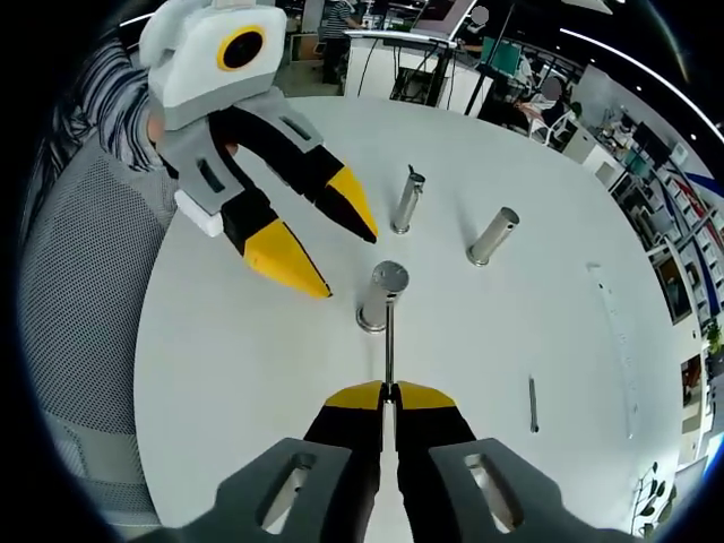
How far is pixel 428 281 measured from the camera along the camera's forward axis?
20.5 cm

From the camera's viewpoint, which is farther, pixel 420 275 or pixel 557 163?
pixel 557 163

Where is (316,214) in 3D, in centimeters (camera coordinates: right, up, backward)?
(-5.9, 6.1, -22.4)

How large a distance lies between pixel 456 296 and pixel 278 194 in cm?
20.8

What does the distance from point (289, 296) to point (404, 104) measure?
486 millimetres

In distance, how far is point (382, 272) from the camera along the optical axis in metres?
0.127

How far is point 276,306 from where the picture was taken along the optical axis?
0.173 metres

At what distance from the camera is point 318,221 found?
0.723 feet

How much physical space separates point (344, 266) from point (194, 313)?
139 millimetres

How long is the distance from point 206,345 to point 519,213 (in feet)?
1.280

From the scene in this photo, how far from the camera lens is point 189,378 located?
0.129 metres

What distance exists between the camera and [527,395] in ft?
0.532

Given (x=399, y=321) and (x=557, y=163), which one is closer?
(x=399, y=321)

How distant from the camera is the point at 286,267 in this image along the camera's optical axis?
0.103 m

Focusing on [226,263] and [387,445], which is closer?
[387,445]

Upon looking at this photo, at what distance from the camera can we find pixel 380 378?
0.520ft

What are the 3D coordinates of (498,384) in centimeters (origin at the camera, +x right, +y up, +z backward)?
(10.1, -9.0, -16.6)
